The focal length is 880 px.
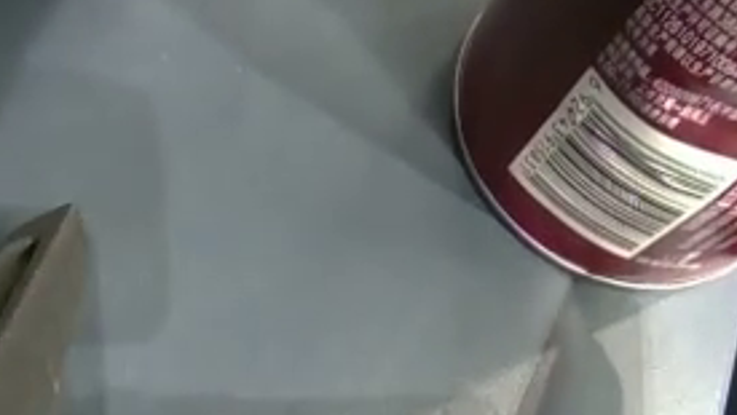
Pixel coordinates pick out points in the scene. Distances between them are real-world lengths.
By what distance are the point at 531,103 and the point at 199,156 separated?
54mm

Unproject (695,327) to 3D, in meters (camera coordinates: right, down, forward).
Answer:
(0.058, 0.022, 0.155)

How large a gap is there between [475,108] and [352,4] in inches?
1.25

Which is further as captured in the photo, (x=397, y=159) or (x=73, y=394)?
(x=397, y=159)

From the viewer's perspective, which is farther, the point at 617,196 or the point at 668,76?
the point at 617,196

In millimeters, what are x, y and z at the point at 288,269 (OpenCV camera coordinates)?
(-13, 10, 142)

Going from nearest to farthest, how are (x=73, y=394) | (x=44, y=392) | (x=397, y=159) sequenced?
(x=44, y=392)
(x=73, y=394)
(x=397, y=159)

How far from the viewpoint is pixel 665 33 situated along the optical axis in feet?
0.352

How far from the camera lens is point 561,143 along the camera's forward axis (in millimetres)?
134

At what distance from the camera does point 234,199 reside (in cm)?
14.5

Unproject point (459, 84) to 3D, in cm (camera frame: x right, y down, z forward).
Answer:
(1.6, -2.1, 15.8)

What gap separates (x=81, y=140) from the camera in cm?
14.5

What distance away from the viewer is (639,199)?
133 mm

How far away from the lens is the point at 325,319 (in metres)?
0.139

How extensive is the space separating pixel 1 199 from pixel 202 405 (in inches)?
1.81

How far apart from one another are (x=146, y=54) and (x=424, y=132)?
0.050 m

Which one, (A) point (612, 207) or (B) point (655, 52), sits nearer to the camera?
(B) point (655, 52)

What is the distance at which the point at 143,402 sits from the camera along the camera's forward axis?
0.129 m

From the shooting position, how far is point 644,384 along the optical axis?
0.148 meters

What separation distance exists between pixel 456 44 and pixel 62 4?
70 mm

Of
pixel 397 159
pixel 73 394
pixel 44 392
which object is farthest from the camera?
pixel 397 159

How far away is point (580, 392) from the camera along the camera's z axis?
5.69 inches

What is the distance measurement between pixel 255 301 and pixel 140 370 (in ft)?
0.067
